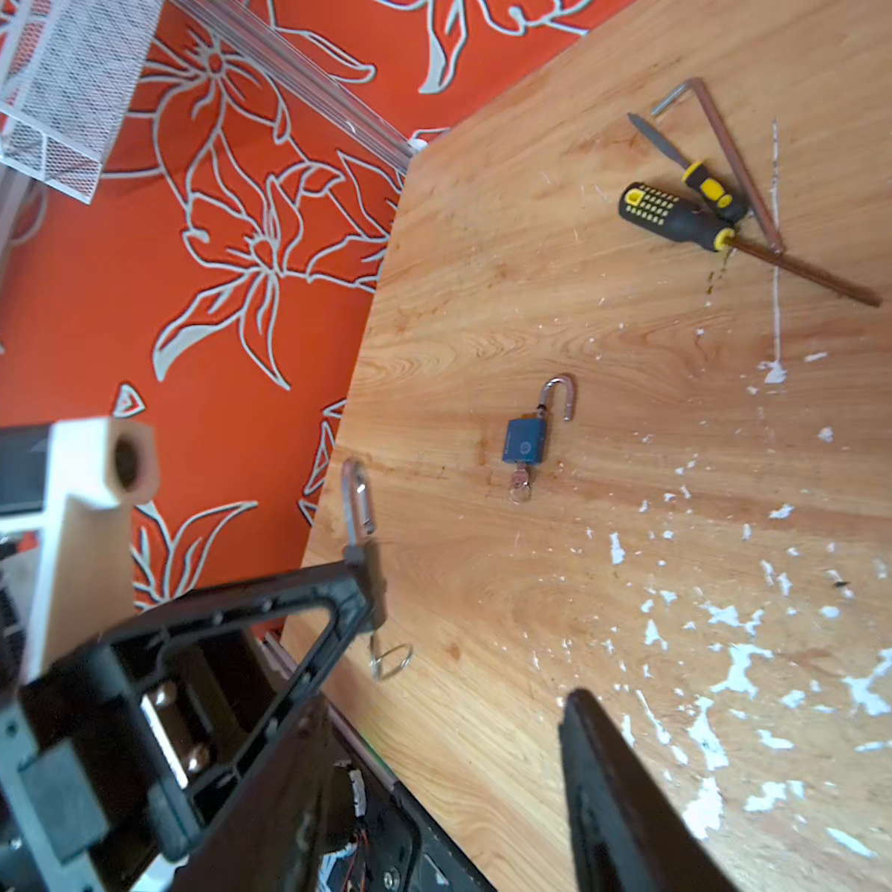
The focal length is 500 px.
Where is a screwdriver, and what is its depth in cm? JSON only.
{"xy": [652, 209], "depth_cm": 36.4}
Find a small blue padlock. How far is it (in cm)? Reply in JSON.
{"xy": [522, 453], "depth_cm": 41.6}
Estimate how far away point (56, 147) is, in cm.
47.5
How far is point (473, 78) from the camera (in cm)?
65.4
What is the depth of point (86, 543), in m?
0.182
